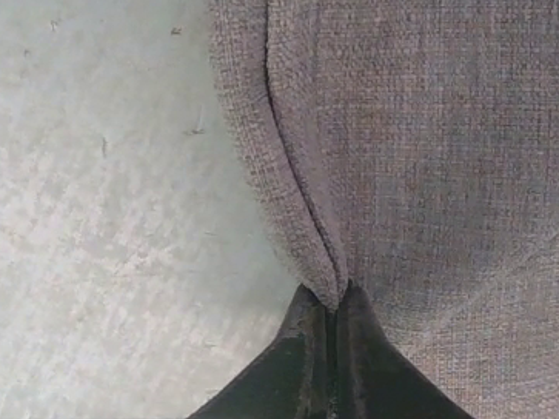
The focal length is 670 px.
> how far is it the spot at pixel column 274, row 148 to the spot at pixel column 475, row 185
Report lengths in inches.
1.8 inches
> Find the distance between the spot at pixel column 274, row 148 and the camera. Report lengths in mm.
134 millimetres
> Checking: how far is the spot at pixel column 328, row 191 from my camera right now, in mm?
142 millimetres
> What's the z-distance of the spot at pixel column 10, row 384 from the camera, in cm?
16.0 centimetres
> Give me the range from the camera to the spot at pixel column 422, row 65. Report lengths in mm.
134 millimetres
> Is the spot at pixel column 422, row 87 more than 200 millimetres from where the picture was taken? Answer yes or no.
No
